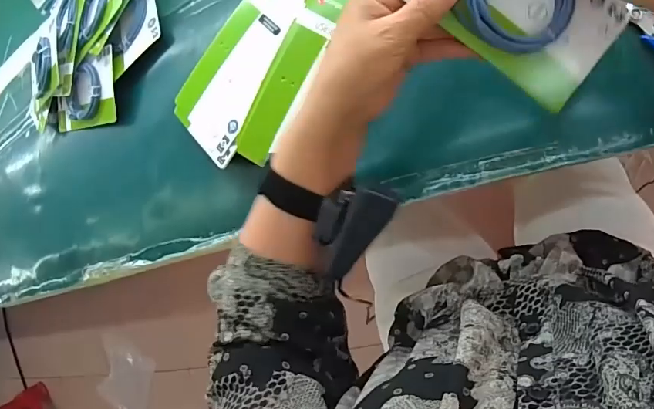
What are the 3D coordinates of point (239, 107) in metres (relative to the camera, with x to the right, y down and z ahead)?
(-0.092, -0.096, 0.470)

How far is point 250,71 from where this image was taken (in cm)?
46.1

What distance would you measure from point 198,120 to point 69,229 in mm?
337

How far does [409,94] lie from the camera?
0.460m

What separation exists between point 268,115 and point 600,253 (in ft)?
1.173

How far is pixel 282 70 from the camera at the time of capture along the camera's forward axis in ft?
1.450

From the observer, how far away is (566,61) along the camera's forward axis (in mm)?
295

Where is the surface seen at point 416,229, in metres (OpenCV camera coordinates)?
(0.119, 0.034, 0.624)

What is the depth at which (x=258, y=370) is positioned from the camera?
32.4 cm

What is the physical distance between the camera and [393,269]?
62.8cm

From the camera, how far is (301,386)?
0.321m

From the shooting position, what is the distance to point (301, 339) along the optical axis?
0.353 meters

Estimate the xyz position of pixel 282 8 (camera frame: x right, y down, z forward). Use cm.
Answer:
(-5.3, -19.2, 44.5)

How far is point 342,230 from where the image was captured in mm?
320
